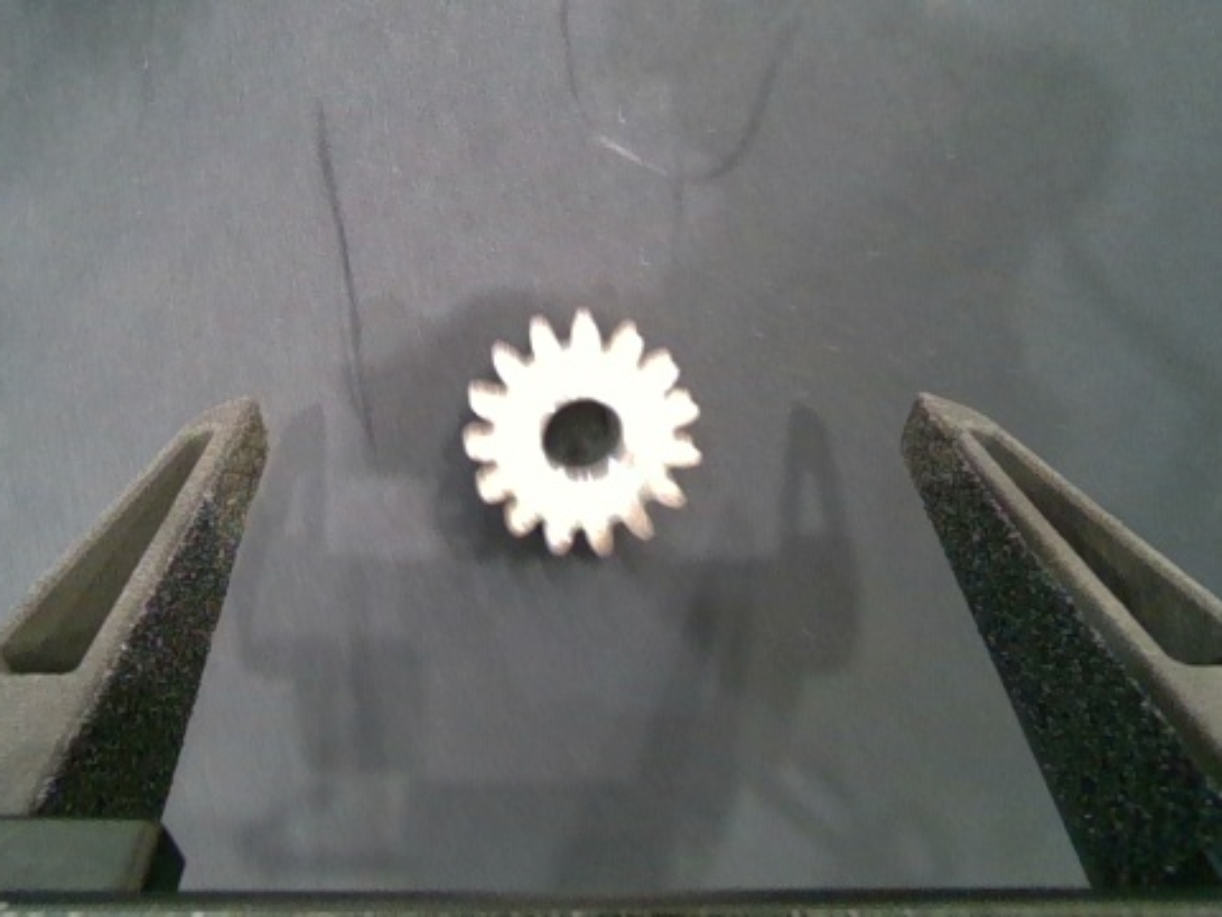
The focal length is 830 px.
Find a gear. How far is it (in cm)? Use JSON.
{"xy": [579, 441], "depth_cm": 15.6}
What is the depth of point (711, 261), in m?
0.17
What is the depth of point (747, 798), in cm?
18.1
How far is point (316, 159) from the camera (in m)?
0.17
